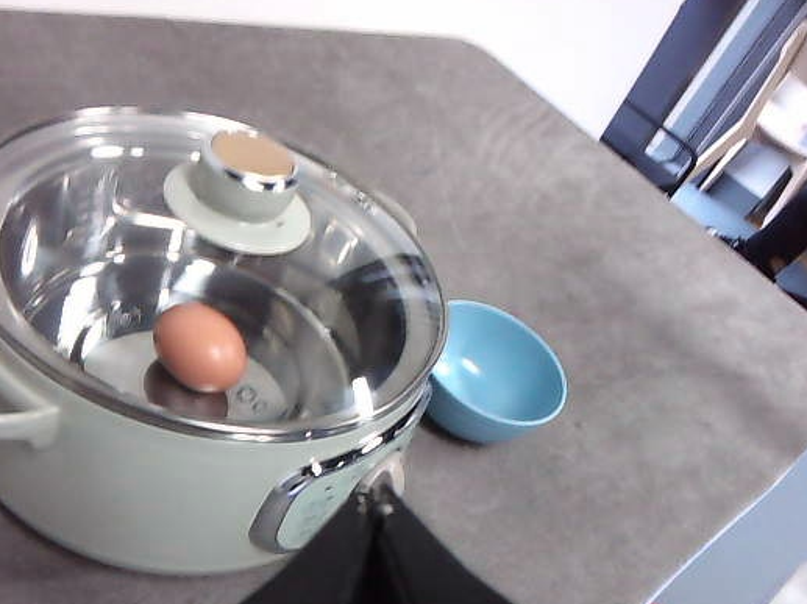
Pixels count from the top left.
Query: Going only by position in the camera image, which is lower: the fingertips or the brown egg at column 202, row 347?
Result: The fingertips
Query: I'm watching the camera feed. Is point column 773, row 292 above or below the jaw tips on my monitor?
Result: Above
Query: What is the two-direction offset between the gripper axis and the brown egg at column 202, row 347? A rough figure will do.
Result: 4 inches left, 2 inches down
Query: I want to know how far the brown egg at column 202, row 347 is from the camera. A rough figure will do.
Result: About 15 inches
